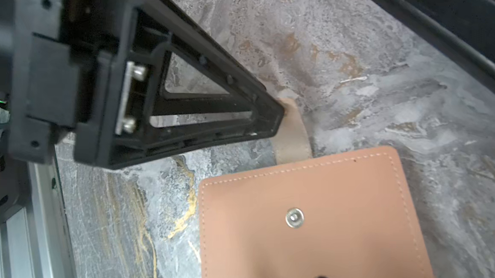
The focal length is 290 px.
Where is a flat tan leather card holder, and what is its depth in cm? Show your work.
Position in the image: (322, 233)
Endpoints: (198, 220), (417, 218)
Size in the image = sqrt((417 - 198)^2 + (220 - 218)^2) = 219 px
Real size: about 10.5 cm
Depth = focal length * real size / size in the image = 290 * 10.5 / 219 = 13.9 cm
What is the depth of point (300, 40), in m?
0.198
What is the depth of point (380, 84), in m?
0.169
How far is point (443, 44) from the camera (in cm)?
13.7
